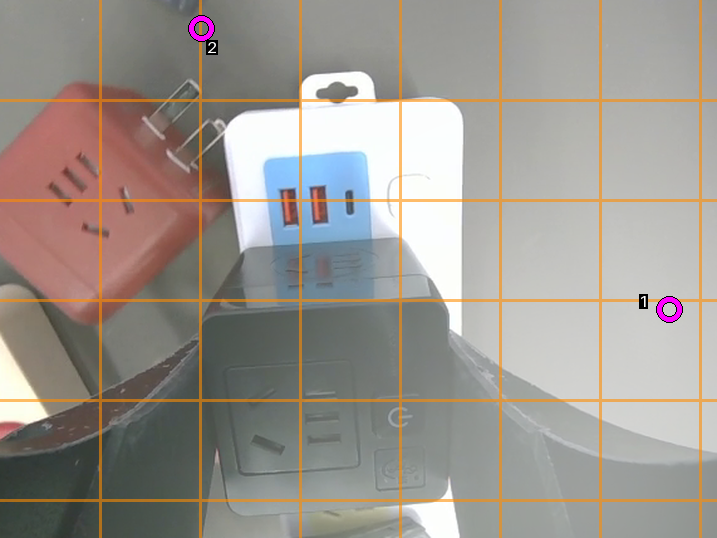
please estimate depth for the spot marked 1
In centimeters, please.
23.6

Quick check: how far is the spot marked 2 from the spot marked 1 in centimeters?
24.1

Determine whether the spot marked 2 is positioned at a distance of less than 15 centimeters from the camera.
No.

